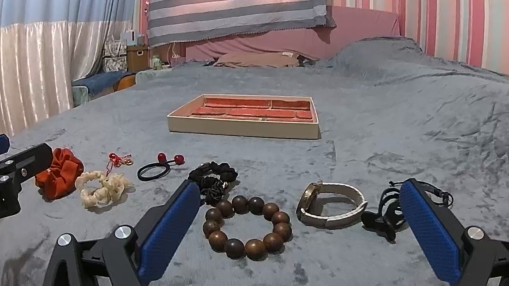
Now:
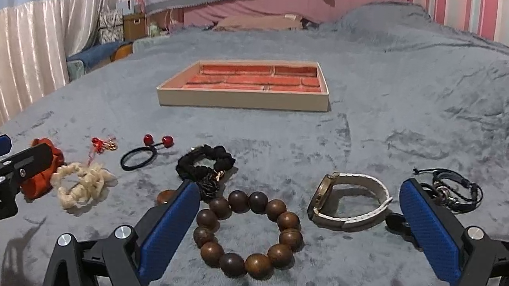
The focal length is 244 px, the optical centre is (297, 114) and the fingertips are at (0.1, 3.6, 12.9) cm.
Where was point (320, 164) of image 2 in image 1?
[308, 179]
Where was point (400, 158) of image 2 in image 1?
[379, 174]
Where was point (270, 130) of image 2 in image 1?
[268, 153]
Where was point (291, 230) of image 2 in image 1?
[283, 223]
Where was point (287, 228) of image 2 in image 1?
[279, 223]
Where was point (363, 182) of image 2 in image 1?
[343, 191]
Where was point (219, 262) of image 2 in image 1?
[224, 246]
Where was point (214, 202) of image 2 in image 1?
[220, 204]
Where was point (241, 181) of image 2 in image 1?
[242, 191]
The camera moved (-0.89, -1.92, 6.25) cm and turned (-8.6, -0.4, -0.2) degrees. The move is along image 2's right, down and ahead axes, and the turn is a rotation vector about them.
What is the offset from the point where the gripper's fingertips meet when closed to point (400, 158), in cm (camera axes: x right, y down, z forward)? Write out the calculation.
Same point in image 1: (379, 174)
Lens distortion: too large to triangulate
Estimated depth: about 29.6 cm
Right of the camera: about 13.6 cm
Down from the camera: about 5.8 cm
From the fingertips = (right, down, depth) - fingertips = (13.6, 5.8, 29.6) - (0.1, 3.6, 12.9) = (13.5, 2.2, 16.7) cm
Between the fingers? no
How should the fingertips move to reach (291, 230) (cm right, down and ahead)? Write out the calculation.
Same point in image 1: (283, 223)
Lens distortion: small
Corrected for the turn = (283, 223) rotated by (8.6, 0.4, 0.2) degrees = (285, 181)
Disparity in y = 181 - 230 = -49 px
Pixels from centre = 181 - 114 = 67 px
Depth = (focal length * move down - pixels from centre * move ahead) / disparity = (244 * (-1.92) - 67 * 6.25) / (-49) = (-468.48 - 418.75) / (-49) = -887.23 / (-49) = 18.1 cm
Right of the camera: about -0.4 cm
Down from the camera: about 9.4 cm
From the fingertips = (right, down, depth) - fingertips = (-0.4, 9.4, 18.1) - (0.1, 3.6, 12.9) = (-0.5, 5.8, 5.2) cm
Between the fingers? no
